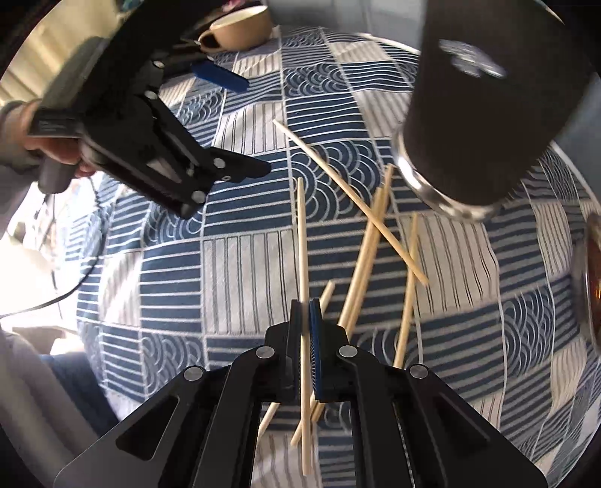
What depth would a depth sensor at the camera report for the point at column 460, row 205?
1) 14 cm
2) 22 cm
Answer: 1
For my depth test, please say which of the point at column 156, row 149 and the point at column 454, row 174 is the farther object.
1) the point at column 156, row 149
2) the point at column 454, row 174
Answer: 2
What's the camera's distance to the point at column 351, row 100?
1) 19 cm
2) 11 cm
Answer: 1
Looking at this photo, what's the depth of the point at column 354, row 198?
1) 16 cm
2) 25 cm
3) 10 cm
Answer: 1
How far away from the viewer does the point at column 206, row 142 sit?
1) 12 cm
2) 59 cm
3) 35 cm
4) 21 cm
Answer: 4
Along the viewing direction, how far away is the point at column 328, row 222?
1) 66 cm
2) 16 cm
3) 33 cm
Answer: 2
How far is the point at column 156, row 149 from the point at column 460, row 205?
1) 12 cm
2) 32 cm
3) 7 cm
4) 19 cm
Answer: 4
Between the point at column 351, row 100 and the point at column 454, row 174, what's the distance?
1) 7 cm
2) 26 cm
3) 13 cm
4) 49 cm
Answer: 3
